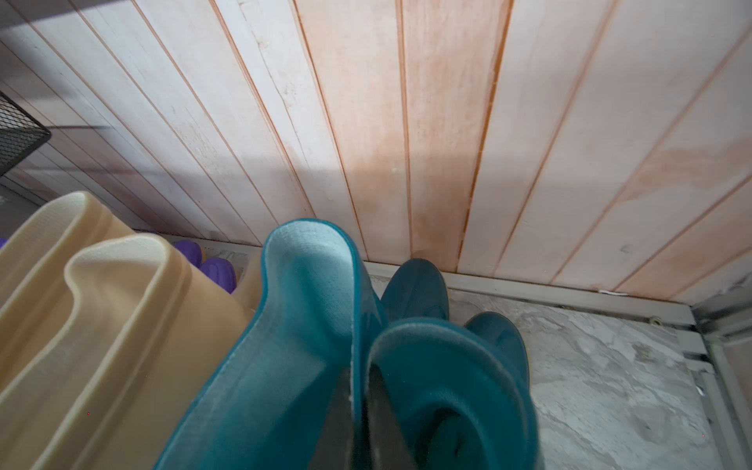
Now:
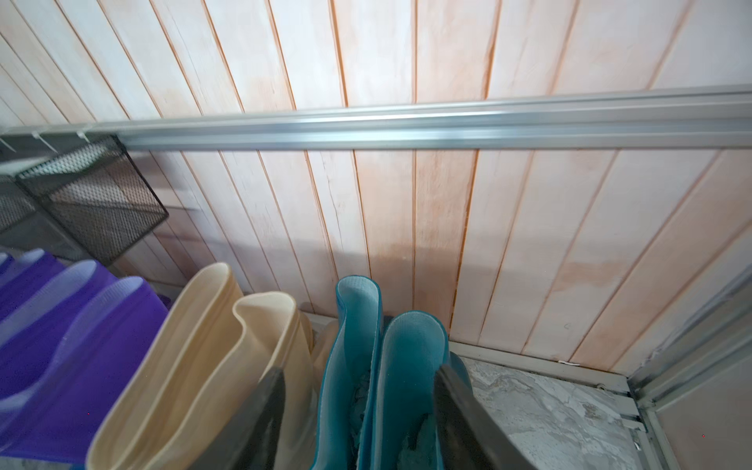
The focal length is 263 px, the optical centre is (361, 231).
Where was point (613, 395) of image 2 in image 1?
[674, 331]
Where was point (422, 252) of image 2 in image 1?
[420, 158]
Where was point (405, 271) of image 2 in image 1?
[397, 188]
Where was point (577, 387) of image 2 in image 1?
[626, 323]
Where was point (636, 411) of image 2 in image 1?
[702, 349]
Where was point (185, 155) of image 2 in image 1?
[42, 32]
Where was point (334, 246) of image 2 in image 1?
[295, 160]
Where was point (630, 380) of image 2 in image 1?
[696, 309]
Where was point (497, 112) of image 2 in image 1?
out of view
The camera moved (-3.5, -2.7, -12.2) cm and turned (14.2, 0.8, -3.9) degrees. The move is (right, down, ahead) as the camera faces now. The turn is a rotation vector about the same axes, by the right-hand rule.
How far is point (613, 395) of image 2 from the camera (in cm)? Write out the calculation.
Same point in image 1: (674, 331)
Lens distortion: small, but non-square pixels can throw off triangulation
Estimated depth ≈ 38.0 cm
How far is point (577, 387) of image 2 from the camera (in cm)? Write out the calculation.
Same point in image 1: (626, 323)
Lens distortion: small, but non-square pixels can throw off triangulation
Estimated depth ≈ 39.1 cm
